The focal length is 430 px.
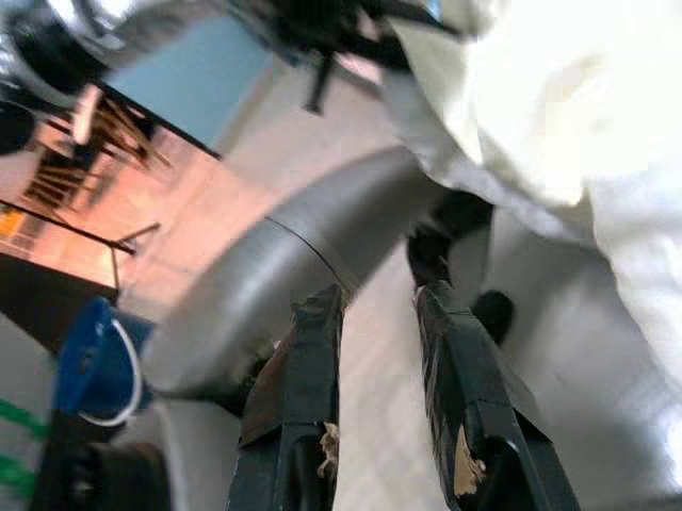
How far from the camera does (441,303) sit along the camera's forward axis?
0.090 metres

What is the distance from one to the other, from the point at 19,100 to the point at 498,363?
0.338 metres

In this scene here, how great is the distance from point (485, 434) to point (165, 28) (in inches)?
11.56

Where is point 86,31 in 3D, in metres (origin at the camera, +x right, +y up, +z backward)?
(-0.151, 0.131, -0.260)

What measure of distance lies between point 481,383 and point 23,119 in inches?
13.75

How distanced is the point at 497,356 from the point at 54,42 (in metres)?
0.308

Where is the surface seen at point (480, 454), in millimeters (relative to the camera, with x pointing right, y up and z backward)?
(20, -29, -62)

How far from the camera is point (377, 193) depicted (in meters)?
0.336

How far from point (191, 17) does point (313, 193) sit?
13.9 centimetres

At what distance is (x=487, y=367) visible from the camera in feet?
0.236

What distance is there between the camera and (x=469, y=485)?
6.4 cm

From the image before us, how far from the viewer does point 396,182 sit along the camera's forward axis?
34.4 cm

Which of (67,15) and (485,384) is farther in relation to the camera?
(67,15)

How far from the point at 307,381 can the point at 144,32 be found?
275mm

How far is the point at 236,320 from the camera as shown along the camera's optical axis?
11.44 inches

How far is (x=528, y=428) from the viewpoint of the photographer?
0.217 feet

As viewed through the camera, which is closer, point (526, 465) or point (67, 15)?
point (526, 465)

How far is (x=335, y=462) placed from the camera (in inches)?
2.49

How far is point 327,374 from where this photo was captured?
0.070 meters

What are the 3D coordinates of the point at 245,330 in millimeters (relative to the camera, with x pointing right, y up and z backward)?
(-63, -54, -292)
